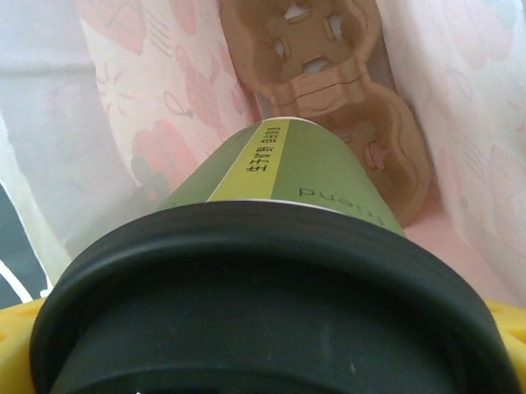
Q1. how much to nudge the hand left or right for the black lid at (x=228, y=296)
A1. left: 5 mm

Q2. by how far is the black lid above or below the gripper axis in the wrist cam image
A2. up: 31 mm

